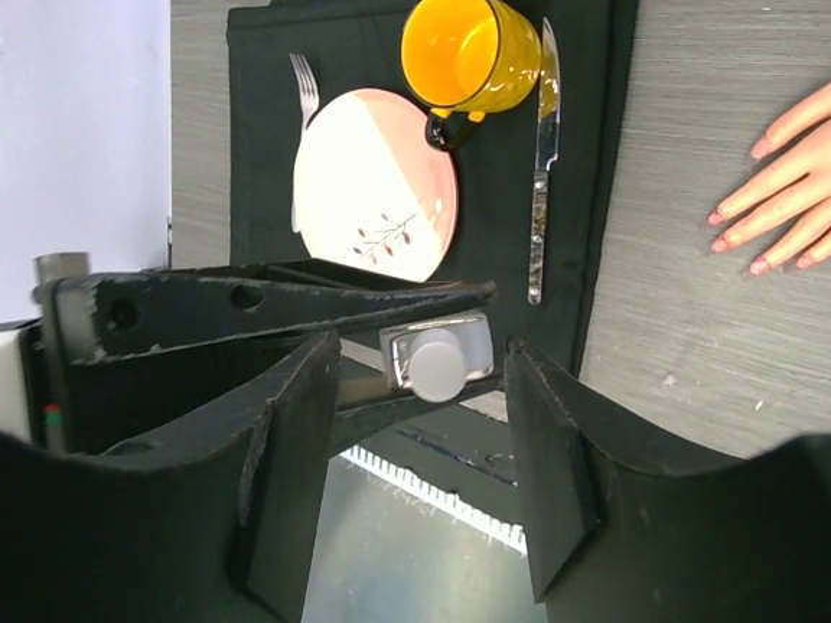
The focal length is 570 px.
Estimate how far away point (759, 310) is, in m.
0.409
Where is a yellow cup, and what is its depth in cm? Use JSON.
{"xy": [471, 49], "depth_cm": 48.4}
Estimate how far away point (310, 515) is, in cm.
11.4
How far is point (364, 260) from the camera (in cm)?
59.4
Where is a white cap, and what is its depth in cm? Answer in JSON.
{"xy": [437, 371], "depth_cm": 17.0}
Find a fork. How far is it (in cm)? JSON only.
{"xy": [306, 82], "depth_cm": 60.4}
